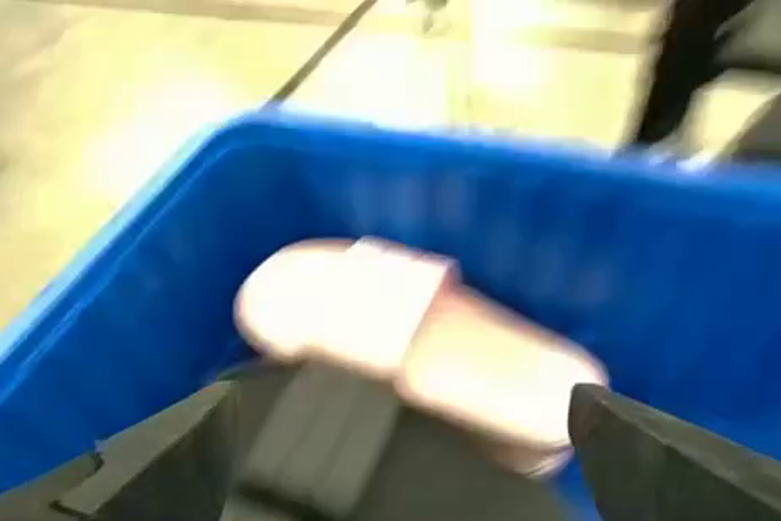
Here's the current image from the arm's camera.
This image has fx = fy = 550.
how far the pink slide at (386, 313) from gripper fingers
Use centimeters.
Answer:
~23.7 cm
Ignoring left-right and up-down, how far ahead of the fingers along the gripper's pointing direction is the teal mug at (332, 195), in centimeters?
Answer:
can't see any teal mug
